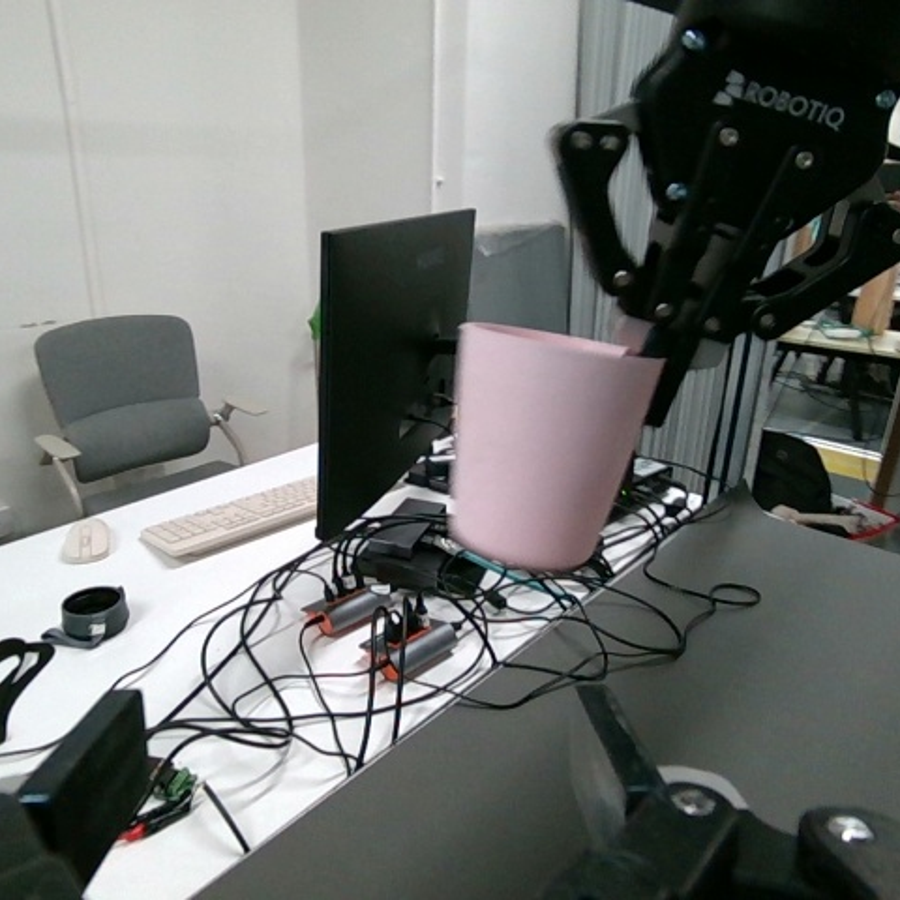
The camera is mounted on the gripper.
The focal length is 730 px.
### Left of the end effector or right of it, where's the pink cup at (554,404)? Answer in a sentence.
Relative to the gripper, the pink cup at (554,404) is on the right.

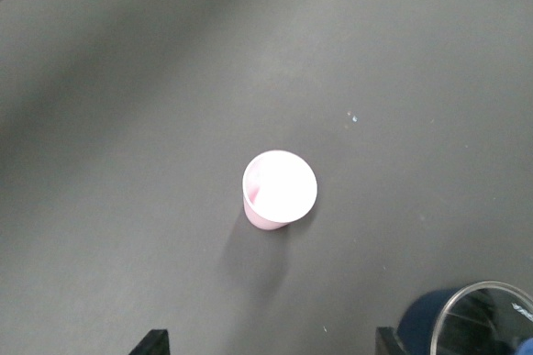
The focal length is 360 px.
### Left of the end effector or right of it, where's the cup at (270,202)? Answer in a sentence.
Relative to the gripper, the cup at (270,202) is on the left.

